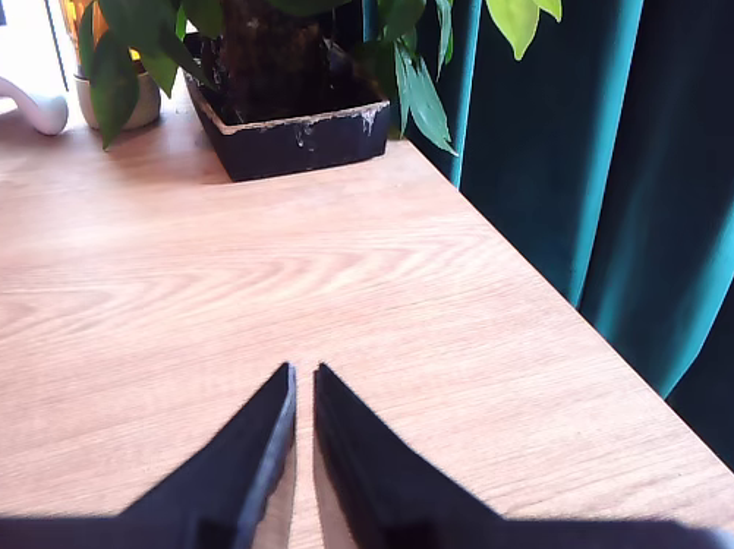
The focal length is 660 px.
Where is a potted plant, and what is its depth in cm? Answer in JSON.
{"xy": [286, 101], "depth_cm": 51.4}
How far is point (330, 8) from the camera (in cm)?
46.3
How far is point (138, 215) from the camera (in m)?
0.42
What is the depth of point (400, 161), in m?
0.47
